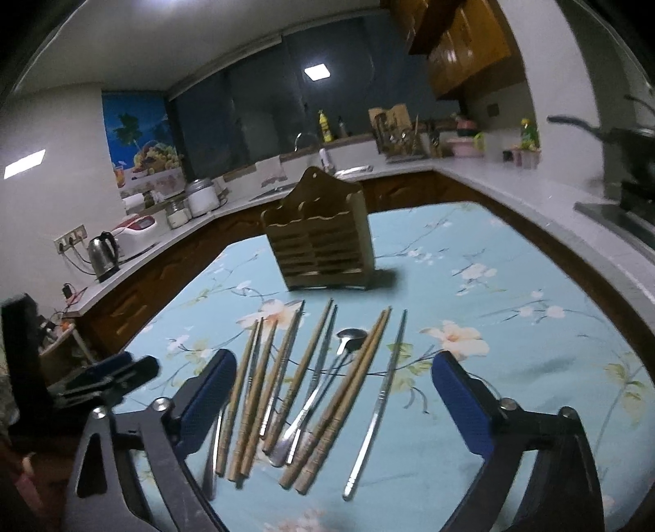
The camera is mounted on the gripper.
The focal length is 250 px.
Is the distance from the camera to the chopsticks at x=339, y=401 greater than the distance to the table at x=511, y=295? True or false? False
Please report how much more distance separates the camera from point x=244, y=226 than from point x=290, y=305. Give it in inches. Digits only. 46.2
Given 20 in, is point x=430, y=129 nearer the camera than that? True or false? False
Is the distance from the camera to point x=456, y=113 greater than the distance to point x=215, y=395? True or false? True
Point x=319, y=222 and point x=262, y=415: which one is nearer to the camera? point x=262, y=415
What is the direct line distance between the chopsticks at x=339, y=401 and the table at x=511, y=295, in inches? Digits only. 9.7
